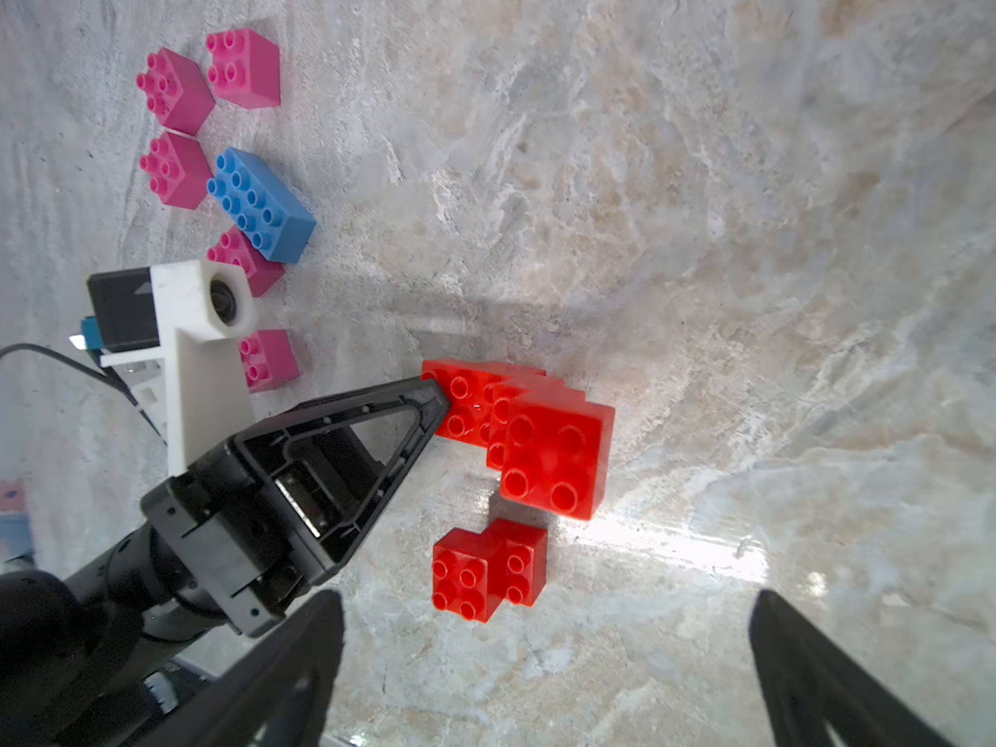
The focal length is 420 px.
Operator: How far are the fingers' ends from the pink brick at pixel 246,71?
Robot: Around 31 cm, I'd say.
Operator: Next target the blue brick at pixel 250,193: what gripper-frame move gets the fingertips there?
Robot: 18 cm to the left, 7 cm up and 20 cm forward from the fingertips.
